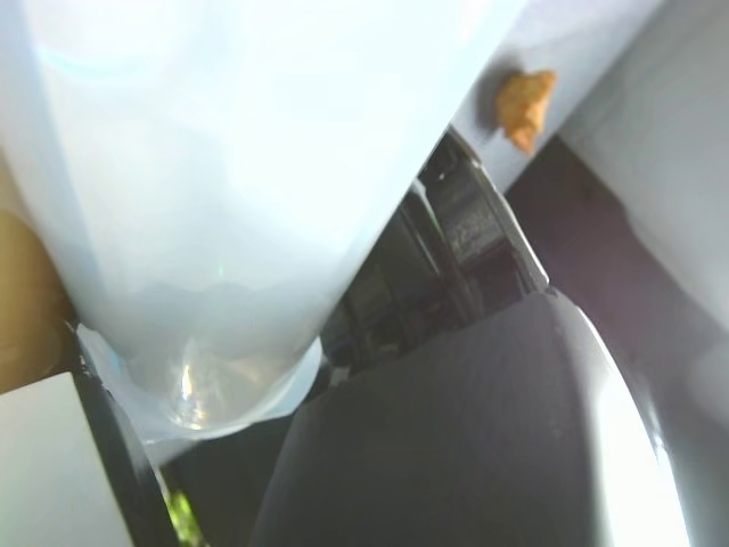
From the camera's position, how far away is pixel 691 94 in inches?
12.39

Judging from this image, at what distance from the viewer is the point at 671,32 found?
0.299 metres

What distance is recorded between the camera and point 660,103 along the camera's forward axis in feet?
1.103

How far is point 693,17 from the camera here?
28.4 cm

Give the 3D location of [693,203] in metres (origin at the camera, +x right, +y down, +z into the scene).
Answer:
(0.307, -0.080, 0.364)

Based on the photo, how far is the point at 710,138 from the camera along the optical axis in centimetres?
32.5

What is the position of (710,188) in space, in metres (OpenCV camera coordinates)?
(0.310, -0.091, 0.347)

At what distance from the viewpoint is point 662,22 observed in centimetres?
29.9

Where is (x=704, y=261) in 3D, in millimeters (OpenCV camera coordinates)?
(337, -23, 386)

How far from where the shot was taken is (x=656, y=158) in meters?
0.365

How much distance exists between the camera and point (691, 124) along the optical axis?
0.328 metres

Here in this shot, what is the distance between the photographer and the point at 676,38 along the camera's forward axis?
0.299m
